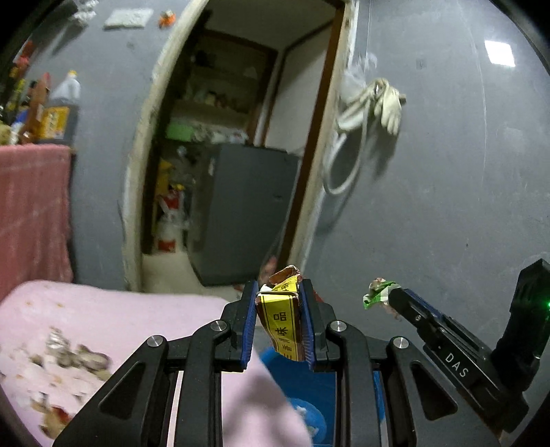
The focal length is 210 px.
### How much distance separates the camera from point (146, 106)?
Depth: 48.5 centimeters.

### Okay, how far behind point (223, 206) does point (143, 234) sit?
23.6 centimeters.

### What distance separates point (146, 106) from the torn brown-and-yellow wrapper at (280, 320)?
The distance is about 71.4 centimeters.

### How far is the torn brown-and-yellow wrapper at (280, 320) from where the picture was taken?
That's 10.9 centimeters.

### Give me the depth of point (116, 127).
That's 45.5 centimeters.

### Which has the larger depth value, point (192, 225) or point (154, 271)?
Point (192, 225) is further away.

